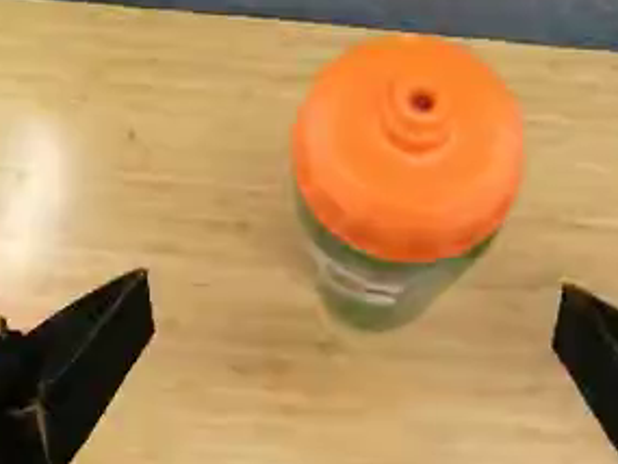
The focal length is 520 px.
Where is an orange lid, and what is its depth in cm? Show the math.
Position in the image: (406, 131)
Edges: (293, 149), (521, 149)
Apparent span = 521 - 293 = 228 px
Real span: about 6.7 cm
Depth = focal length * real span / apparent span = 520 * 6.7 / 228 = 15.3 cm
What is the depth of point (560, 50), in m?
0.413
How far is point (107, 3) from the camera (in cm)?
45.1
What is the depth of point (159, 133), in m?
0.379
